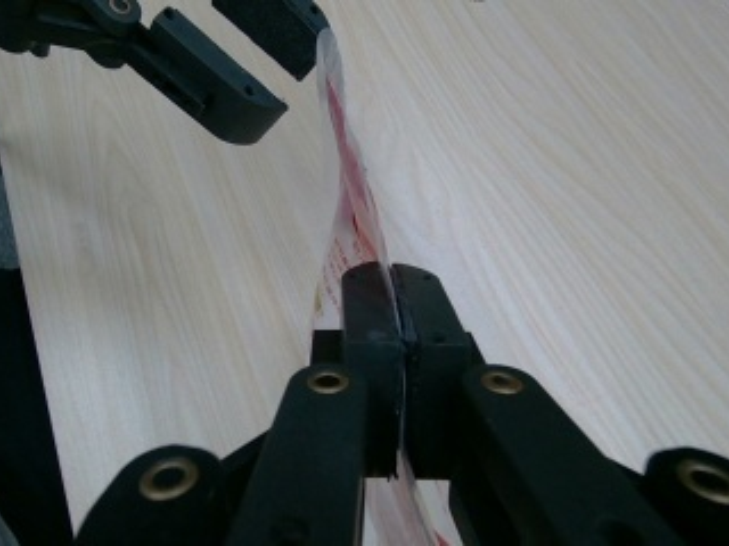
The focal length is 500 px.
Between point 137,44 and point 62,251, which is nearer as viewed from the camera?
point 137,44

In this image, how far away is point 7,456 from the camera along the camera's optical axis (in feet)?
1.01

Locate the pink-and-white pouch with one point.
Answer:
[349, 210]

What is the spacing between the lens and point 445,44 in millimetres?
390

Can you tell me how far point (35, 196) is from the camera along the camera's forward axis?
0.30 meters

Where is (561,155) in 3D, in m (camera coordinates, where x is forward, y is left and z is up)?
(0.355, -0.139, 0.083)

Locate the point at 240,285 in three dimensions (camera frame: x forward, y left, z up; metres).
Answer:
(0.293, 0.074, -0.007)

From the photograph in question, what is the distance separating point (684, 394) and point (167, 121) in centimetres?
36.9

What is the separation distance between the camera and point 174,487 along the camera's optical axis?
0.181 feet

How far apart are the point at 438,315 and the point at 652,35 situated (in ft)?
1.47

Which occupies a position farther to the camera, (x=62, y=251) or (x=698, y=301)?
(x=698, y=301)

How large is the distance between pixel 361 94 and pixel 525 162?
12.7cm

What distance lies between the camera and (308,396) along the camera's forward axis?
0.220ft

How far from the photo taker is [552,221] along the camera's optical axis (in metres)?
0.33

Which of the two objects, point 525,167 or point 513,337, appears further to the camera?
point 525,167

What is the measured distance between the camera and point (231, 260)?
0.30 meters

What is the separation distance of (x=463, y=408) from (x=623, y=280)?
28.9 centimetres

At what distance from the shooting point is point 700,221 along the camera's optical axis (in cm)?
34.4
